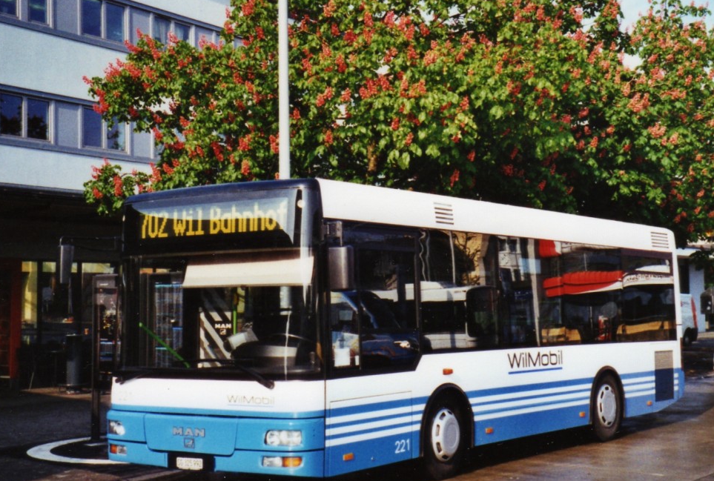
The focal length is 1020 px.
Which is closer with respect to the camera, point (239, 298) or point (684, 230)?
point (239, 298)

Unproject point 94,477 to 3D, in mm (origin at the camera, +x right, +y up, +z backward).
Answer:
(-2745, -2481, -10705)

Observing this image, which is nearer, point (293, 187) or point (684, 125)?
point (293, 187)

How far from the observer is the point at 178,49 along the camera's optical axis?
51.9 feet

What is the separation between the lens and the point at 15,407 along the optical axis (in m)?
17.9

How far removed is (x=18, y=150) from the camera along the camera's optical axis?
73.6ft

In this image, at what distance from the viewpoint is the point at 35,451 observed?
41.2ft

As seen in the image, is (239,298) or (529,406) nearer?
(239,298)

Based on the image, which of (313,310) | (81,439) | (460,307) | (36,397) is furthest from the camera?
(36,397)

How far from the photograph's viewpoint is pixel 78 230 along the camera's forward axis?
22.7 metres

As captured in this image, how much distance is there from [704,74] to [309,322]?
53.9ft

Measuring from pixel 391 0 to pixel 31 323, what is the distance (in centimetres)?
1124

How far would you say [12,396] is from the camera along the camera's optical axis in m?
20.2

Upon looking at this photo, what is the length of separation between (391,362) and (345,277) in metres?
1.49

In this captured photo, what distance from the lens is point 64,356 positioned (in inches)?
875

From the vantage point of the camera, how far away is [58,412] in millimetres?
17083

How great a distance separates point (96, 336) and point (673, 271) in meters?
8.75

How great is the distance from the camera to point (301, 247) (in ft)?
28.7

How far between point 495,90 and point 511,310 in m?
3.93

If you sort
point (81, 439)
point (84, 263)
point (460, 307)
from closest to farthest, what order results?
point (460, 307), point (81, 439), point (84, 263)

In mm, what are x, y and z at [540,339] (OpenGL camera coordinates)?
(2190, -1174, -12196)

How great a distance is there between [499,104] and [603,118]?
208 inches

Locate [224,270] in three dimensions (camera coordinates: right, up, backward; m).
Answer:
(-1.17, -0.27, -9.00)
